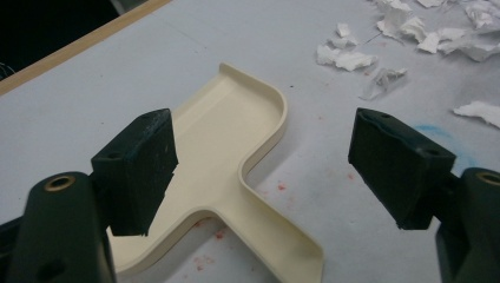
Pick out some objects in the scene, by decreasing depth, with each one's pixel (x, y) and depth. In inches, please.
- crumpled white paper: [343, 30]; 10.2 in
- crumpled white paper: [396, 13]; 10.2 in
- crumpled white paper: [339, 43]; 9.8 in
- crumpled white paper: [414, 26]; 9.5 in
- crumpled white paper: [349, 60]; 9.1 in
- crumpled white paper: [443, 33]; 8.9 in
- crumpled white paper: [429, 44]; 8.8 in
- cream plastic dustpan: [222, 132]; 8.3 in
- crumpled white paper: [386, 80]; 8.2 in
- crumpled white paper: [479, 51]; 8.1 in
- crumpled white paper: [474, 104]; 7.1 in

